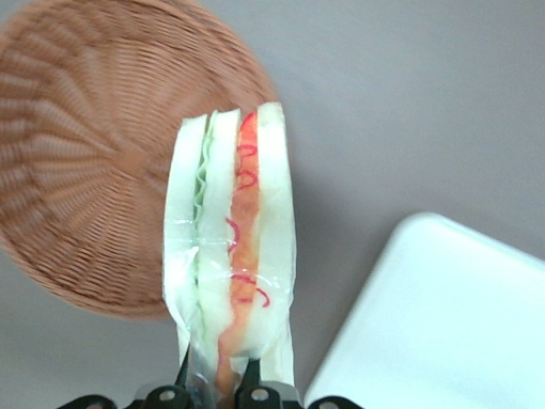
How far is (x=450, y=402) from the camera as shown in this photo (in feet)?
1.46

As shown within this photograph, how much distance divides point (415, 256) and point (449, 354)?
0.382 feet

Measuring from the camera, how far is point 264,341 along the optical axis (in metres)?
0.14

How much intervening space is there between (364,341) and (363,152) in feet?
0.65

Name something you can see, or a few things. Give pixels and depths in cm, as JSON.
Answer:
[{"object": "single shallow reddish-brown basket", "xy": [84, 148], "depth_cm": 40.0}]

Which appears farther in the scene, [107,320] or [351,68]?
[107,320]

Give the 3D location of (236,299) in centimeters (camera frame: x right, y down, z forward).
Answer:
(-1.2, 3.2, 13.8)

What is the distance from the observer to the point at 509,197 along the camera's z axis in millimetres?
401

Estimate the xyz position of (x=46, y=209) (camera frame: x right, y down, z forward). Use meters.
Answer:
(-0.230, 0.005, 0.412)

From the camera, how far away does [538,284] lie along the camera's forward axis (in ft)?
1.36

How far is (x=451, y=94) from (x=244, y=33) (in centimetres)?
19.5

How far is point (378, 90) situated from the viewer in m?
0.39

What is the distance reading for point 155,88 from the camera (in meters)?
0.39

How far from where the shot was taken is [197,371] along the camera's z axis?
5.10 inches

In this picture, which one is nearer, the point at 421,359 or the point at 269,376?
the point at 269,376

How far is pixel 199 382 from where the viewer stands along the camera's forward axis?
4.96 inches

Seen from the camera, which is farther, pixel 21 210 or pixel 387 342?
pixel 387 342

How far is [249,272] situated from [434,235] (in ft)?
1.04
